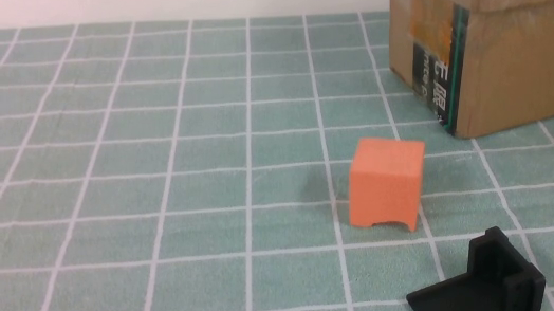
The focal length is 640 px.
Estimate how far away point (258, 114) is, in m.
0.445
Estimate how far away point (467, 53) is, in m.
0.372
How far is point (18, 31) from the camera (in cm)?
55.9
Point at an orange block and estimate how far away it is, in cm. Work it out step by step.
Location: (388, 181)
Endpoints: (382, 223), (389, 139)
Span in the image = √((389 - 382)² + (223 - 139)²) = 84 px
Real span ≈ 4.6 cm
Depth = focal length · real span / span in the image = 640 · 4.6 / 84 = 35.0 cm
